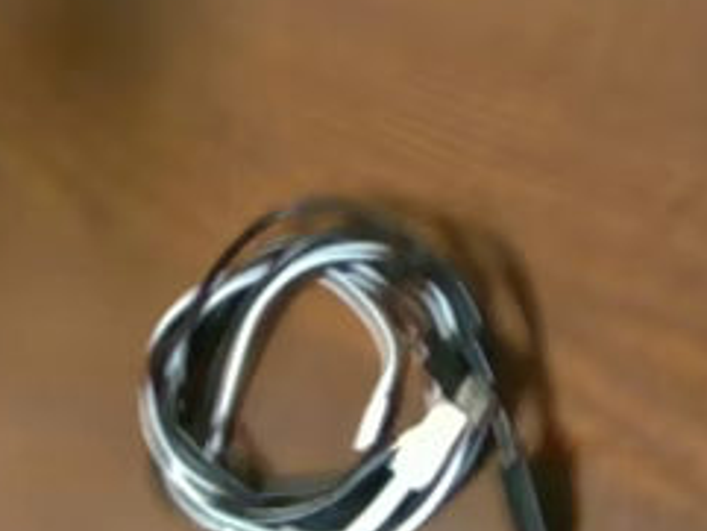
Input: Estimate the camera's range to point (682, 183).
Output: about 33.9 cm
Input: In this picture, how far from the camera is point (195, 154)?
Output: about 41.9 cm
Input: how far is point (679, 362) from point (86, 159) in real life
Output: about 27.4 cm
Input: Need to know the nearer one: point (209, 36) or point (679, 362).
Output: point (679, 362)
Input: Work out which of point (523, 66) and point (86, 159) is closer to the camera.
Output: point (523, 66)
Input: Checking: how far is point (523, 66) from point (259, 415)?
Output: about 17.2 cm
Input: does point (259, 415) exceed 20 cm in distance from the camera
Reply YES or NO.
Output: YES
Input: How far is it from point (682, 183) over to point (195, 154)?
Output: about 20.5 cm
